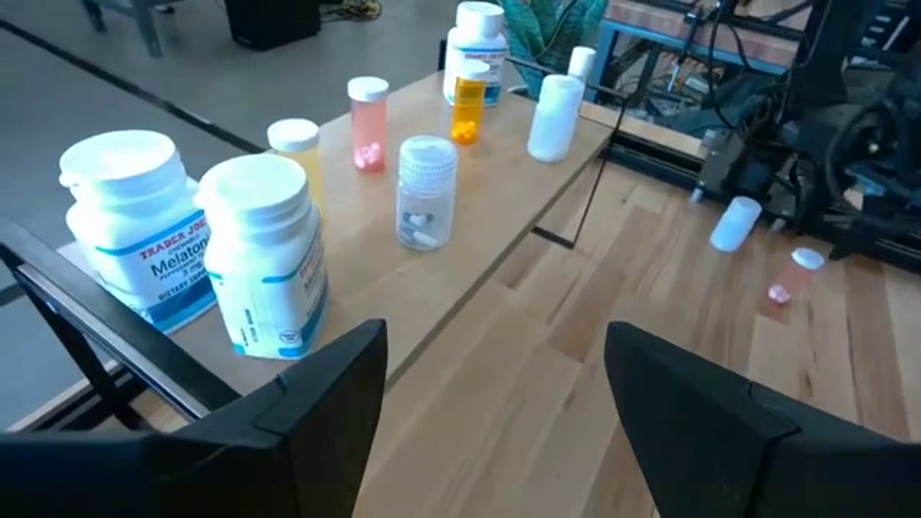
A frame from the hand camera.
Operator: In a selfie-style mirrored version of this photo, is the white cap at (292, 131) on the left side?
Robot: no
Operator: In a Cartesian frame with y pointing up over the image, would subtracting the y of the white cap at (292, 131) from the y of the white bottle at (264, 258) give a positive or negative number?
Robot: negative
